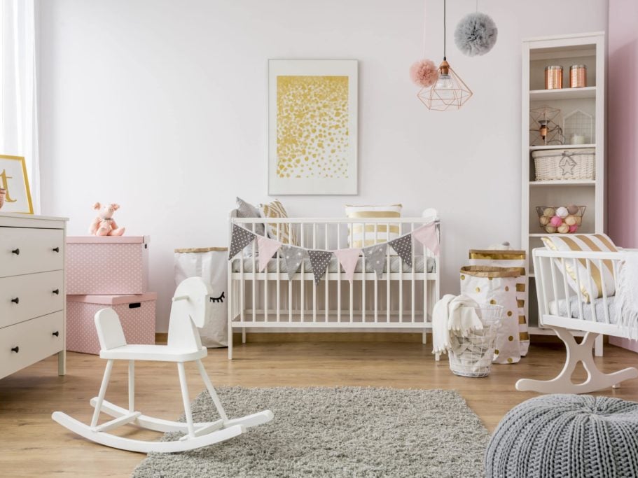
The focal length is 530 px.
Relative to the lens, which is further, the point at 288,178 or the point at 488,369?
the point at 288,178

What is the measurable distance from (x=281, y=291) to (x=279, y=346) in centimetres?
36

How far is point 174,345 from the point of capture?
159 centimetres

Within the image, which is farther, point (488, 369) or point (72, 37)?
point (72, 37)

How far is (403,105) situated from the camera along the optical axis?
326 cm

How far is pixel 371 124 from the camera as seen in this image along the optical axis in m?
3.26

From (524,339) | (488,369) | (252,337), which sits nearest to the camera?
(488,369)

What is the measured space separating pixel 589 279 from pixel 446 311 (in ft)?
2.19

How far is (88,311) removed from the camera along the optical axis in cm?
288

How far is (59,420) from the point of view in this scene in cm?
164

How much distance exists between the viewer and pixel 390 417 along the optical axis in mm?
1765

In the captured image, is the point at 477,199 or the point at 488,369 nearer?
the point at 488,369

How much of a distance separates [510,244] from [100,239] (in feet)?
7.66

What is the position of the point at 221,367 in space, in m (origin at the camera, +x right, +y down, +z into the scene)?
(-0.47, 0.61, 2.56)

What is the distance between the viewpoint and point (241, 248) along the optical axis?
9.07 feet

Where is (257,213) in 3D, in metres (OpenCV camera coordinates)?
(-0.35, -0.15, 3.02)

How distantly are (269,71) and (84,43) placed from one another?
3.83 ft

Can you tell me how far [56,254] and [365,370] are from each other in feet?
4.85

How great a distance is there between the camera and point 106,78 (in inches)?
130

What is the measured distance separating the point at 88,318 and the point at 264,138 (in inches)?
56.7

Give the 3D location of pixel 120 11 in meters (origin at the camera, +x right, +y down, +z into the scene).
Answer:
(-1.22, -1.40, 3.29)

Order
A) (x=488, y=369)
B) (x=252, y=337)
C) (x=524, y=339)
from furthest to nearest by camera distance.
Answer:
(x=252, y=337) → (x=524, y=339) → (x=488, y=369)

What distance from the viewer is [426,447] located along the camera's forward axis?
1.50 metres
